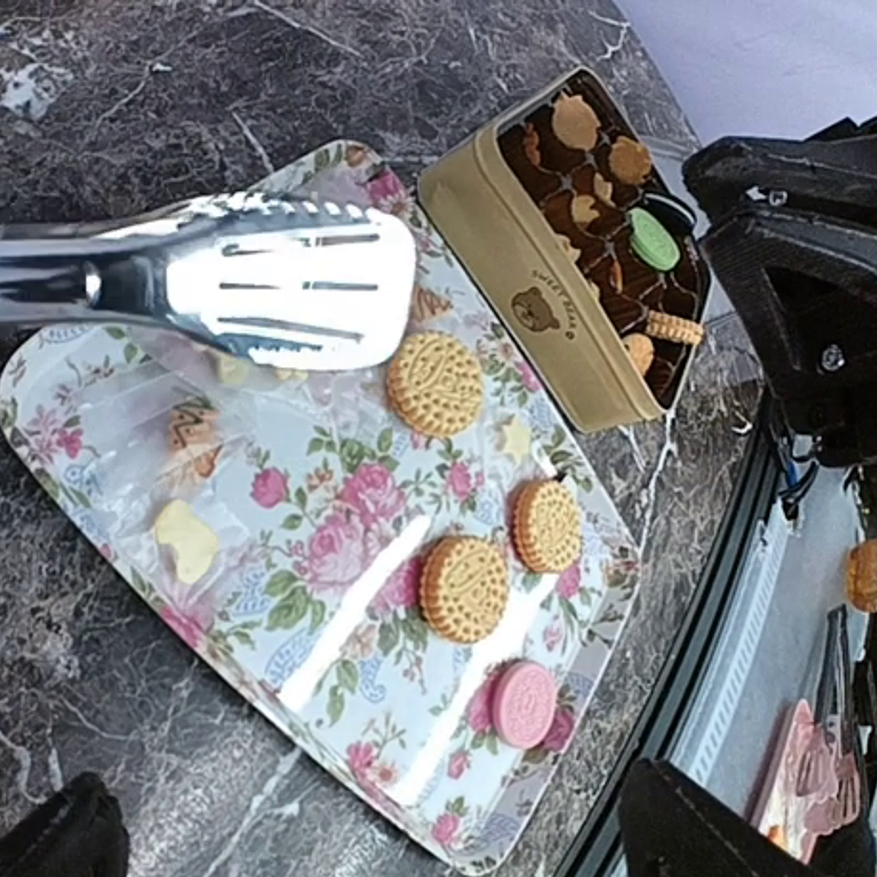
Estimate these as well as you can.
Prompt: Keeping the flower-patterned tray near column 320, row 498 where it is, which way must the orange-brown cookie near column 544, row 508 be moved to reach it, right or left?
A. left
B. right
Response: A. left

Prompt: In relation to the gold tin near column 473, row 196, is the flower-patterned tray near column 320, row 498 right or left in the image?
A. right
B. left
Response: B. left

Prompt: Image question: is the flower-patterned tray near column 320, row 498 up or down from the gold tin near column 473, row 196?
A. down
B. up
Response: A. down

